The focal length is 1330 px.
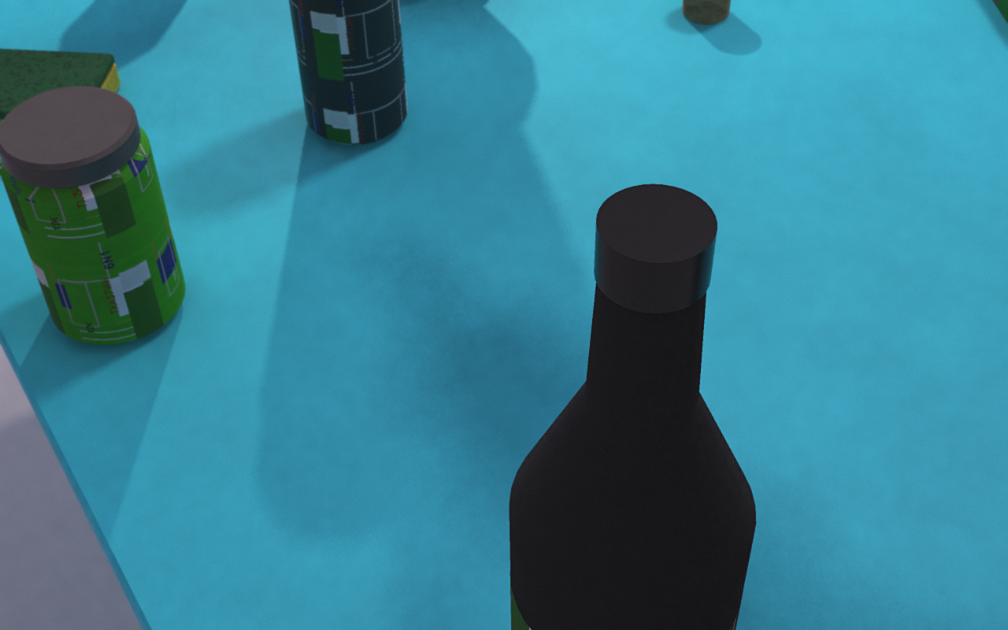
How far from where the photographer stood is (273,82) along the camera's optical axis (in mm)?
897

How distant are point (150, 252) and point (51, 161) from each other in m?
0.077

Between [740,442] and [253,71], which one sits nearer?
[740,442]

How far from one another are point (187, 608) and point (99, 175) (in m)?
0.212

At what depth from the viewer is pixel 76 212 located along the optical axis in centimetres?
65.0

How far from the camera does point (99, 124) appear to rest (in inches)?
25.84

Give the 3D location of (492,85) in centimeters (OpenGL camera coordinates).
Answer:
(-0.8, 15.4, -89.0)

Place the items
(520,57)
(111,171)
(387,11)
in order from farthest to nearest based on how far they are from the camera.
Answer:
(520,57)
(387,11)
(111,171)

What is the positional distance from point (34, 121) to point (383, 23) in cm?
22.2

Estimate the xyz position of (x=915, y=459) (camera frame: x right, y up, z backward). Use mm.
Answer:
(204, -72, -658)

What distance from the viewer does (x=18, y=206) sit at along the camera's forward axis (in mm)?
658

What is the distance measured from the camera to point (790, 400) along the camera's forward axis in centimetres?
68.7

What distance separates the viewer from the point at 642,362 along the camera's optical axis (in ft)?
1.126

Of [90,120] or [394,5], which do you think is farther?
[394,5]

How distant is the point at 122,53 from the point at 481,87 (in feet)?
0.838

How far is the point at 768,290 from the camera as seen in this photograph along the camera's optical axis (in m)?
0.745

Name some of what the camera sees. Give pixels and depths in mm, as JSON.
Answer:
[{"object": "jar", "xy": [91, 213], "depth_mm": 653}]

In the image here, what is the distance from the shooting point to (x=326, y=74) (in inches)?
31.64
